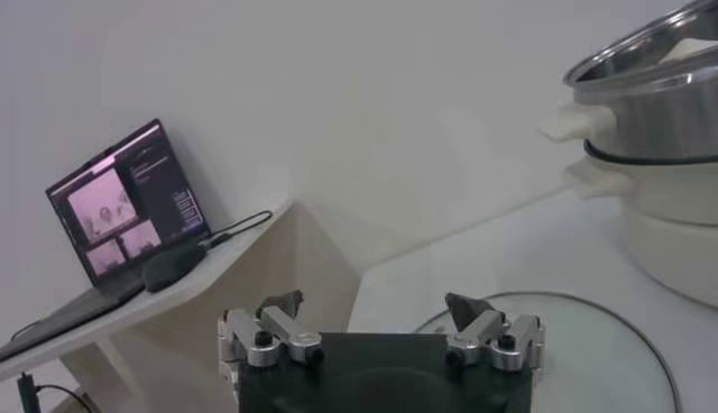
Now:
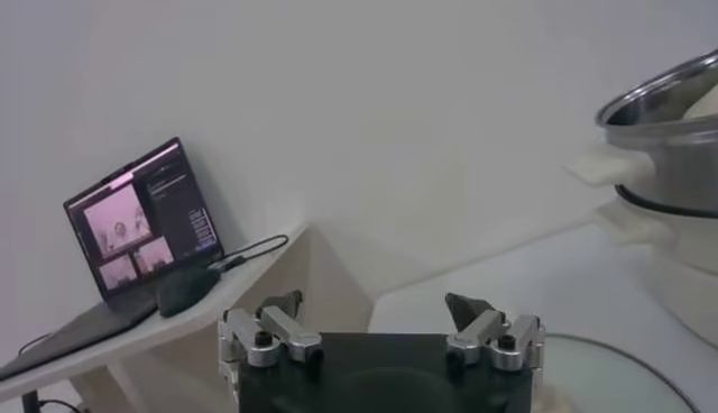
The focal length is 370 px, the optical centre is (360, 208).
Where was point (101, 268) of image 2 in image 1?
[88, 254]
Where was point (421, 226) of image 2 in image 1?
[404, 198]
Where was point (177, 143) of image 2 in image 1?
[158, 124]
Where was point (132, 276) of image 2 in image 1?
[121, 260]
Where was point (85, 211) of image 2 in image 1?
[69, 197]
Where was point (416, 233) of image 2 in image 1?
[400, 206]
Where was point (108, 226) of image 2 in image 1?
[93, 211]
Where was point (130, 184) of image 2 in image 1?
[112, 168]
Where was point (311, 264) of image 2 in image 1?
[298, 241]
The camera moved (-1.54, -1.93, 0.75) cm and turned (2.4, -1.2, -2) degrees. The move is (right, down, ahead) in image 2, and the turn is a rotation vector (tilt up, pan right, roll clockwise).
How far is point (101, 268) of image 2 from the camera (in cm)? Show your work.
Same point in image 1: (88, 254)
Lens distortion: small
With the camera's turn undone = (88, 254) rotated by (-2.4, 1.2, 2) degrees = (97, 260)
Disparity in y = 260 − 268 = -8 px, too small to triangulate
Estimated depth ≈ 80.6 cm
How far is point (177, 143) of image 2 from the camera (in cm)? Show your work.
Same point in image 1: (158, 124)
Lens distortion: small
With the camera's turn undone = (158, 124) rotated by (-2.4, 1.2, 2) degrees = (172, 134)
Disparity in y = 134 − 143 = -9 px, too small to triangulate
Estimated depth ≈ 71.8 cm
